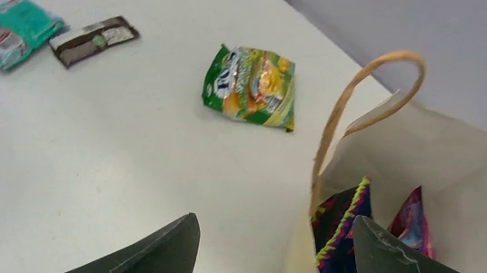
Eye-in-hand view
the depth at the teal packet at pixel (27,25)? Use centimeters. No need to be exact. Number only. 54
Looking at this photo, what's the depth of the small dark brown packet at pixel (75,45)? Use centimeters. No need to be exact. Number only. 55
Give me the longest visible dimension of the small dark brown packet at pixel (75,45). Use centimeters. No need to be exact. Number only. 13
